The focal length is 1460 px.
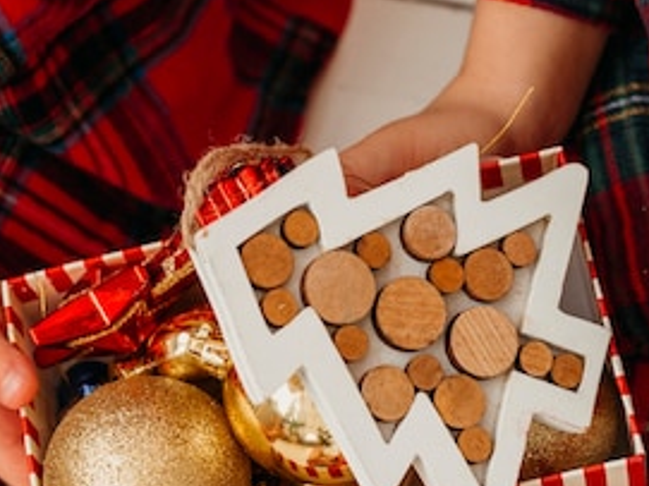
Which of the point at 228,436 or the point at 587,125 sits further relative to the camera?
the point at 587,125

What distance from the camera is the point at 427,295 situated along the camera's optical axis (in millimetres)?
572

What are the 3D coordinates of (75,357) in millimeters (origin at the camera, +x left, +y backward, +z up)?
(118, -685, -54)

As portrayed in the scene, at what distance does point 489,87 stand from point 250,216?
0.24 meters

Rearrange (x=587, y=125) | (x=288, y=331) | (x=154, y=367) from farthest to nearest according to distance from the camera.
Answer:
(x=587, y=125) → (x=154, y=367) → (x=288, y=331)

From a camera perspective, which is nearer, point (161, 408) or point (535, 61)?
point (161, 408)

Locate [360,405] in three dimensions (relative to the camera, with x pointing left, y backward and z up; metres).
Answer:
(-0.01, -0.55, -0.06)

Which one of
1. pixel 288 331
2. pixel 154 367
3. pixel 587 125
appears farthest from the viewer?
pixel 587 125

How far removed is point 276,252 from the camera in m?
0.56

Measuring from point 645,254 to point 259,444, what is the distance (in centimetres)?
24

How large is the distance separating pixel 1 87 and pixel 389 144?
23 centimetres

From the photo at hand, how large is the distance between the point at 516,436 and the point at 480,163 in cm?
13

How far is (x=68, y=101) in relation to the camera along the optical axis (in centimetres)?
84

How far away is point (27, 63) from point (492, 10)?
0.25 meters

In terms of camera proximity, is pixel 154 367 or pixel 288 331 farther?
pixel 154 367

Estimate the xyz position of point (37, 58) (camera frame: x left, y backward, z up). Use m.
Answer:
(0.16, -0.82, 0.10)

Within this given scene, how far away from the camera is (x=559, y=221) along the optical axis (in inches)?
23.8

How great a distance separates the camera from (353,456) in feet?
1.80

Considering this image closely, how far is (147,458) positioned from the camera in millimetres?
601

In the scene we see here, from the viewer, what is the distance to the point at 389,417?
56cm

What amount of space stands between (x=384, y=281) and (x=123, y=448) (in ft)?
0.43

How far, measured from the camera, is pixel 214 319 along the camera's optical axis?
25.2 inches

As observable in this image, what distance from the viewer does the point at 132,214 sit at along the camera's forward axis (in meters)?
0.88
